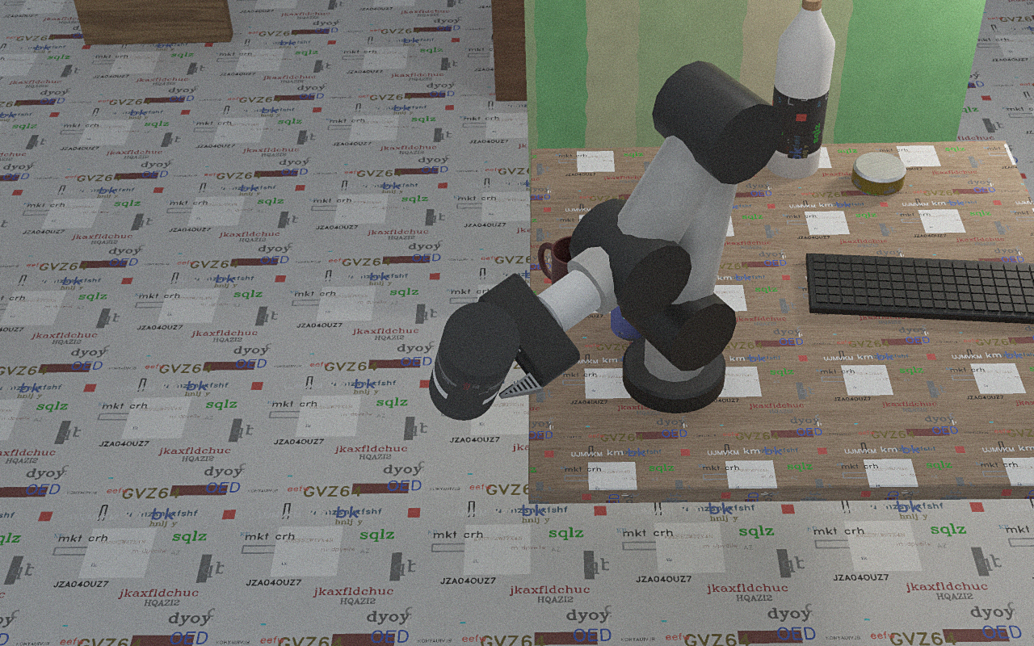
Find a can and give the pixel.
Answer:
(878,174)

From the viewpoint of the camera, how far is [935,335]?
6.671 feet

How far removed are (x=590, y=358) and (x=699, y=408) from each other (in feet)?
0.60

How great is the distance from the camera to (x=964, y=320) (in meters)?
2.05

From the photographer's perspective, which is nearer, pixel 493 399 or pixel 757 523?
pixel 493 399

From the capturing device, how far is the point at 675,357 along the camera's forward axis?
1.85 m

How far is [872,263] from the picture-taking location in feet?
7.00

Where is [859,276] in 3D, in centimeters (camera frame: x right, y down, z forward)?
(51.7, -7.0, 211.2)

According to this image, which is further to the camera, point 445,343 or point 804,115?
point 804,115

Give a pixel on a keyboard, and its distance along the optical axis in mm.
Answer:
(921, 288), 2087 mm

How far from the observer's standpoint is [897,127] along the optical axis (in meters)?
2.71

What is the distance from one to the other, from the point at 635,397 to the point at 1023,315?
0.59 m

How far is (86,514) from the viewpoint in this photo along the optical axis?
8.788ft

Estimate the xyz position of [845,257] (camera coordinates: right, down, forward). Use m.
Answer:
(0.503, -0.100, 2.146)

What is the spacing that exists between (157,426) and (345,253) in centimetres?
64.8

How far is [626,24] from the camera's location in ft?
8.44

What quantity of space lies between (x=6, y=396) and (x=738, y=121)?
1.89 m

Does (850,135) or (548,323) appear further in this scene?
(850,135)

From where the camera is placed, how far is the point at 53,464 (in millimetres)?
2780
